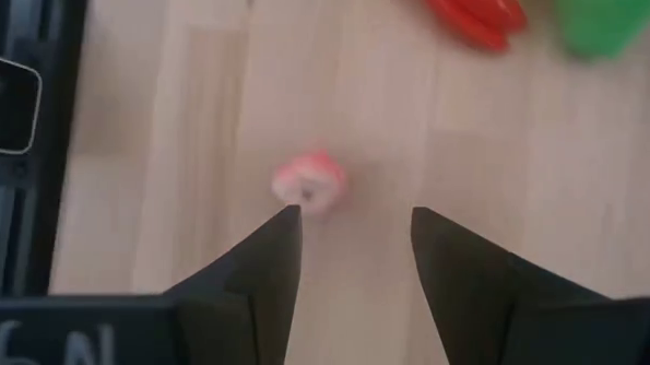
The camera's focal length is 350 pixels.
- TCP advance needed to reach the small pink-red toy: 47 millimetres
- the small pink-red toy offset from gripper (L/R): left: 19 millimetres
